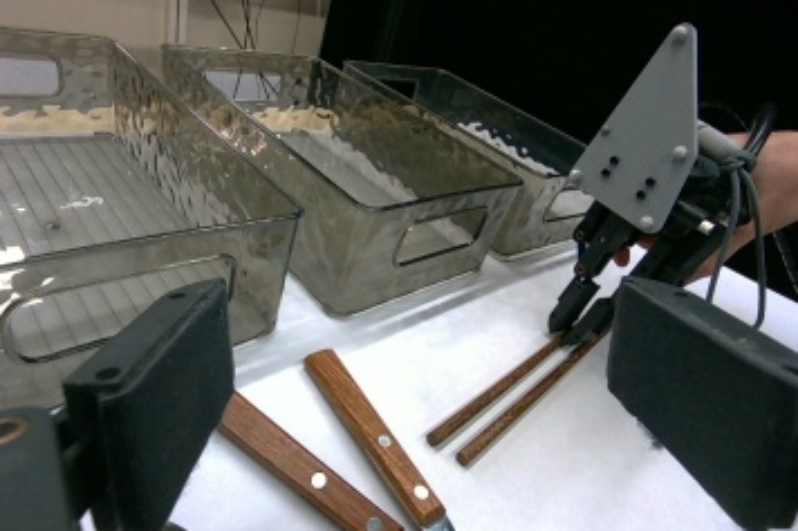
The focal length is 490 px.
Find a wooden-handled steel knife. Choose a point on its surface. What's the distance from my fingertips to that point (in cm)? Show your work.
Where the fingertips would meet: pixel (424, 301), depth ≈ 11.4 cm
Wooden-handled steel knife: pixel (245, 426), depth ≈ 20.3 cm
Ahead = object depth - fingertip depth = 20.3 - 11.4 = 8.9 cm
Right of the fingertips ≈ -6.7 cm
Down from the fingertips ≈ 5.8 cm
Total distance = √(ahead² + right² + down²) = √(8.9² + (-6.7)² + 5.8²) = 12.6 cm
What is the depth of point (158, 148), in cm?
33.1
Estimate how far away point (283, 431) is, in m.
0.204
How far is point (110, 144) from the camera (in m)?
0.379
